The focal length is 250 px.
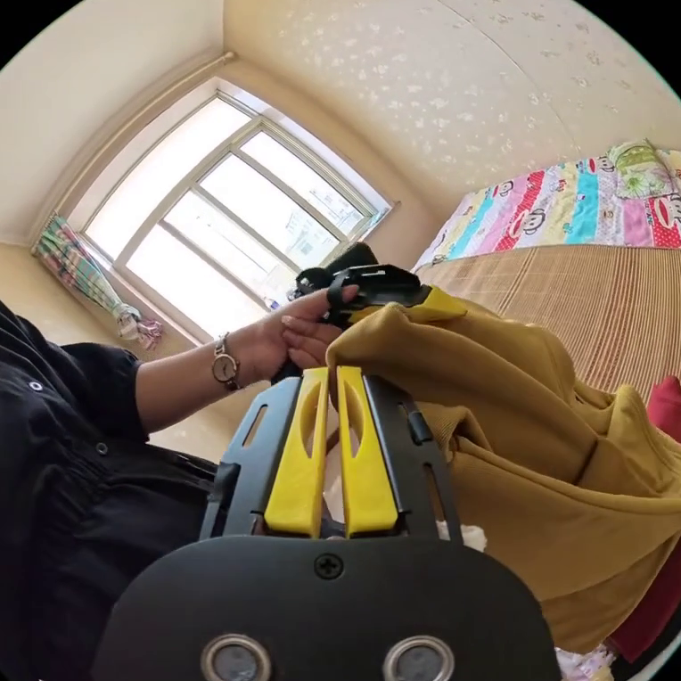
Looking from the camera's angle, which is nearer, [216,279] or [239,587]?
[239,587]

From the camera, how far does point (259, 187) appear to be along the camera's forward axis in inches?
82.64

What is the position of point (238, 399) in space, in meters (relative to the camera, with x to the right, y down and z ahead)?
(-0.899, 0.505, 2.017)

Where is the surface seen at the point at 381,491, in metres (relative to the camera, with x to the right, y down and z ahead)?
(0.012, 0.043, 0.062)

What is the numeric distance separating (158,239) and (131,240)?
0.28 m

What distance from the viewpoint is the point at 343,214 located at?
2407mm

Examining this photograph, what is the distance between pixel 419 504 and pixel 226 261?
242.2 centimetres

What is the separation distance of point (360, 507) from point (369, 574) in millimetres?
22

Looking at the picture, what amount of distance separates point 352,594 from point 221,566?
2.9cm

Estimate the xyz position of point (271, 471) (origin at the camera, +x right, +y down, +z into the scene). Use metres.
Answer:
(-0.021, 0.040, 0.066)

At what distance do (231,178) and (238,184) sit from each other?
9.5cm

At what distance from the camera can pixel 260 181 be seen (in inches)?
82.42

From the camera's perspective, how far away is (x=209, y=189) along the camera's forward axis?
76.53 inches

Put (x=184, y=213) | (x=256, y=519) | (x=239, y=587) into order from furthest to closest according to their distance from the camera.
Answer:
(x=184, y=213)
(x=256, y=519)
(x=239, y=587)

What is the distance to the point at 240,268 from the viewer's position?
213.7cm

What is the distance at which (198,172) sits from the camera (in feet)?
6.08

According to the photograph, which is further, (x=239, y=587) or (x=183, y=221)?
(x=183, y=221)

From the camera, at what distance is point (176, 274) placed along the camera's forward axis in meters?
1.96

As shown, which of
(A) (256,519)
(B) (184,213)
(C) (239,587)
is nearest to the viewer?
(C) (239,587)

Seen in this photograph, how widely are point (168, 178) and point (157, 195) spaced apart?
19.2 cm

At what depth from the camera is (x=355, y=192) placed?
2369mm

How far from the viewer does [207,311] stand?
207.2 cm

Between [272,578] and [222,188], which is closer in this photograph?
[272,578]
